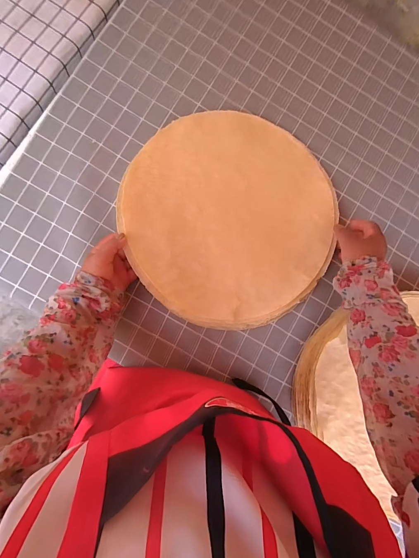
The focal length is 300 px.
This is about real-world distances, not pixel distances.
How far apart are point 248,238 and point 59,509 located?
43.6cm

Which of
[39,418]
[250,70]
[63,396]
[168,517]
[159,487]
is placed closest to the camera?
[168,517]

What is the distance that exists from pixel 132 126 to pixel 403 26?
2.200 feet

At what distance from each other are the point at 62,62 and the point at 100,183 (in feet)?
0.815

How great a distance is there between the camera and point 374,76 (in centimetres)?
58.1

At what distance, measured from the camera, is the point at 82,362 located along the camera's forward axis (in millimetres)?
396

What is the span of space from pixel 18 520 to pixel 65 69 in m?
0.664

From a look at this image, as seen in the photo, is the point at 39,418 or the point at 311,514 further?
the point at 39,418

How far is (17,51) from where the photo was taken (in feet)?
1.752

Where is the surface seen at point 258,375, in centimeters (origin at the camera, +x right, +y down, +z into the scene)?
(8.5, 16.7, 51.3)

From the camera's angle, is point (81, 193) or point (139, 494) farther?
point (81, 193)

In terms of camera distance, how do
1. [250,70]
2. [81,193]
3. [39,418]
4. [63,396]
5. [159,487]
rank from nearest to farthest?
[159,487] → [39,418] → [63,396] → [81,193] → [250,70]

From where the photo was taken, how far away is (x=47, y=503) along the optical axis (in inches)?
7.19

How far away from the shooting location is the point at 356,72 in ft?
1.902

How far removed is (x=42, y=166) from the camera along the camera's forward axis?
50.5 centimetres

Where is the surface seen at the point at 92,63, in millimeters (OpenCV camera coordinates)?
(-206, -381, 525)

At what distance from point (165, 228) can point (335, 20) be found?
533 mm

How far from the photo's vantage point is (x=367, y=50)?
1.919 feet

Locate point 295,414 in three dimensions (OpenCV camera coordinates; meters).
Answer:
(0.148, 0.232, 0.511)

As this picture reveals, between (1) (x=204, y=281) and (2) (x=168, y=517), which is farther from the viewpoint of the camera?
(1) (x=204, y=281)

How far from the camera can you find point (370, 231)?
1.535 ft

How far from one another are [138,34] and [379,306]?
2.001 ft

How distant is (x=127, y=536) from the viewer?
0.169 m
